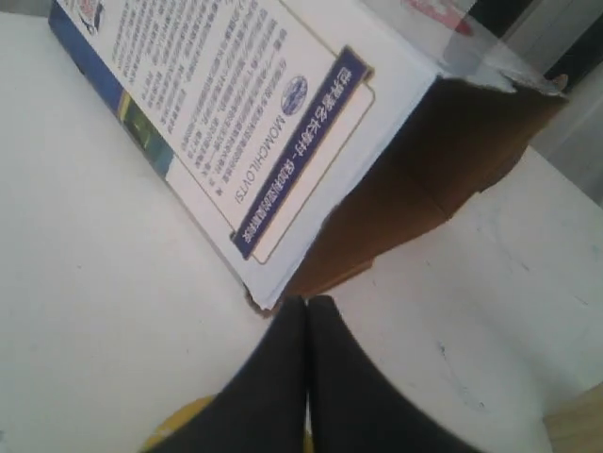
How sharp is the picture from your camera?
It is a little soft and grainy, though the larger print can still be read.
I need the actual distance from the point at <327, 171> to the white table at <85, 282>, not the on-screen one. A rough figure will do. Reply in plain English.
Around 11 centimetres.
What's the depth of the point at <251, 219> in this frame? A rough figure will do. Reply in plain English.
Estimated at 20 centimetres.
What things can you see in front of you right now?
I can see an open cardboard carton with printed text, a white surface, part of something yellow at the bottom, a light brown object at the right edge, and a dark gripper shape.
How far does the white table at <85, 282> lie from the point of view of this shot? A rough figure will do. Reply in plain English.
Depth: 19 centimetres.
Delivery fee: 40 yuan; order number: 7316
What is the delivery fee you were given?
The delivery fee is 40 yuan.
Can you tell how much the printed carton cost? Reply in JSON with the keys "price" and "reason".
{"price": null, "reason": "The cost of the carton can't be told from the photo."}
